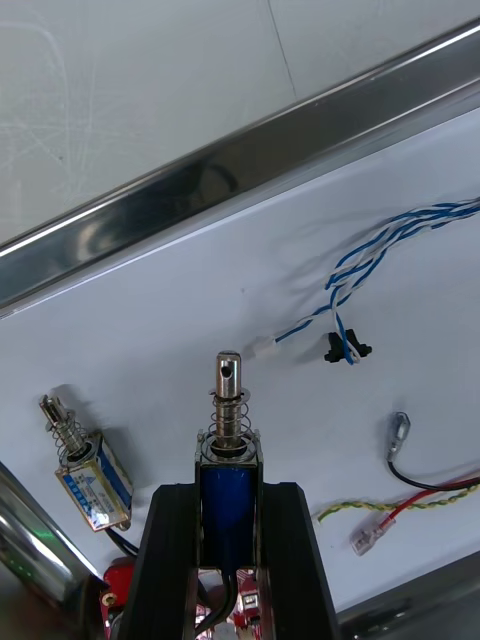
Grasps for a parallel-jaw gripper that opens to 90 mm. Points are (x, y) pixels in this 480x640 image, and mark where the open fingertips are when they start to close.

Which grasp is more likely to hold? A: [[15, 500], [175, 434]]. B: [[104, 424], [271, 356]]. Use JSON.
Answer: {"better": "A", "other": "misses"}

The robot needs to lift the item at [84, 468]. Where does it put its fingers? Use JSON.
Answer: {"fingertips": [[35, 471], [136, 433]]}

